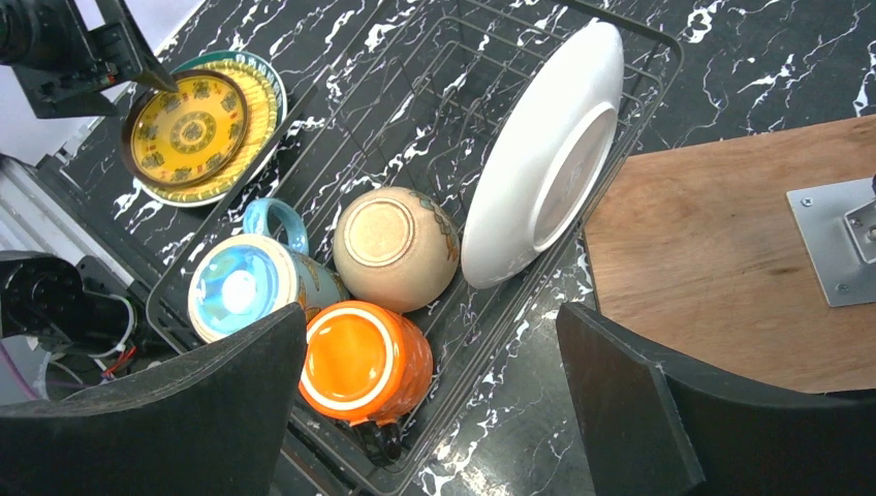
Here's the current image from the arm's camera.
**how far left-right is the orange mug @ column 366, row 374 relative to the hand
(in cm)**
Left 5 centimeters.

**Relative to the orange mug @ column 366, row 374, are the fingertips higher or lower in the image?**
Higher.

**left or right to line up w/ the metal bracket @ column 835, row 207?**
Right.

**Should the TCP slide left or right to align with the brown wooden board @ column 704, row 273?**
Right.

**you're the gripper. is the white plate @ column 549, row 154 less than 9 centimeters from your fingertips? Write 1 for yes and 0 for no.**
0

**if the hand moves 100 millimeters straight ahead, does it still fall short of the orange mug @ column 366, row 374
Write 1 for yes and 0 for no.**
0

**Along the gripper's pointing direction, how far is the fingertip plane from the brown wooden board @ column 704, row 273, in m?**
0.14 meters.

